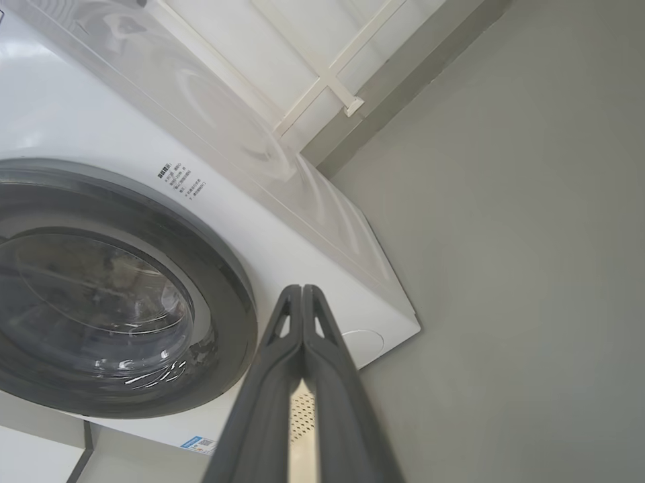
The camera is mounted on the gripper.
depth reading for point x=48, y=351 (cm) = 46.3
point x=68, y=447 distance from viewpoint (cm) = 129.6
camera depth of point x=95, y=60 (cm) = 28.6
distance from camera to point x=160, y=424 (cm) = 60.5
